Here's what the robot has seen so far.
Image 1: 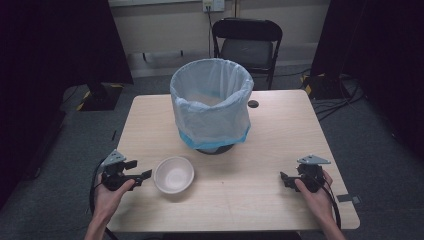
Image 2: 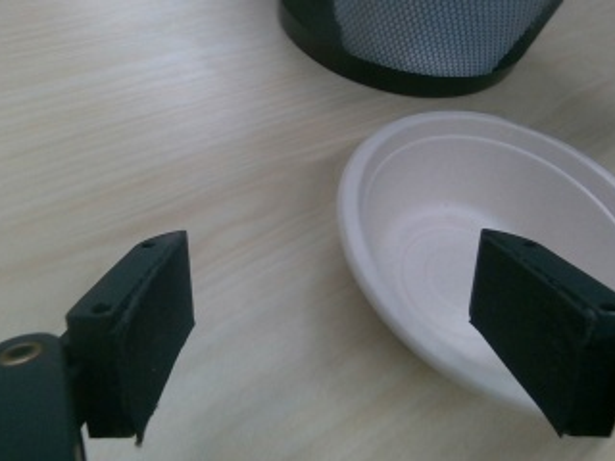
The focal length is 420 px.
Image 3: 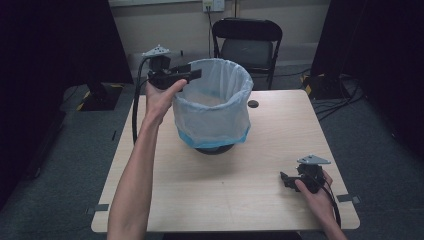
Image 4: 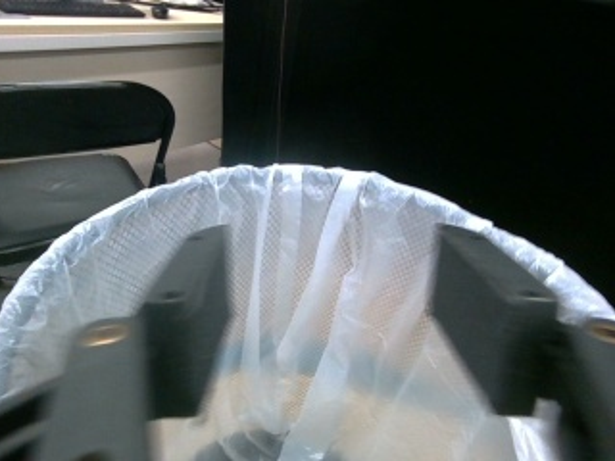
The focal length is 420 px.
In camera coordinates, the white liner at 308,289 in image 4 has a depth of 26.7 cm.
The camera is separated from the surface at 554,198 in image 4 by 100.1 cm.
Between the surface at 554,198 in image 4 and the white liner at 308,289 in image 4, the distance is 94.3 cm.
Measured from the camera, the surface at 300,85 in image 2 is 25.7 cm away.
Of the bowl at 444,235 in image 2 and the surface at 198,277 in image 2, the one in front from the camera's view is the surface at 198,277 in image 2.
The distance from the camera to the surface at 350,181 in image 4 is 24.8 cm.
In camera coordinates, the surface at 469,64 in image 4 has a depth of 102.1 cm.
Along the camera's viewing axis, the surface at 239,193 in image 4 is 23.0 cm out.
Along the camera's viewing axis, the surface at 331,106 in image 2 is 25.0 cm out.
